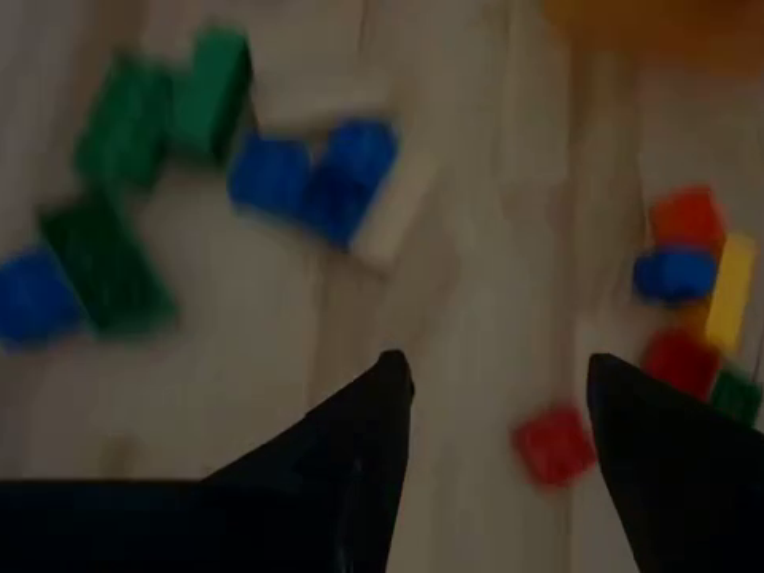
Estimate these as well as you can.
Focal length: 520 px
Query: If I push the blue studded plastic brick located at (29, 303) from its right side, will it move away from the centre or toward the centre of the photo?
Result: away from the centre
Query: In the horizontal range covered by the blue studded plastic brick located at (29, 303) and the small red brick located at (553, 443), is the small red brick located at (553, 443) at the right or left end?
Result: right
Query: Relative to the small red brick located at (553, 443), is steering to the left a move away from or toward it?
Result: away from
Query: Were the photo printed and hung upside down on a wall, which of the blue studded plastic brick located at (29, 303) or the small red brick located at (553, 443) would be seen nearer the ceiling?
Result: the small red brick
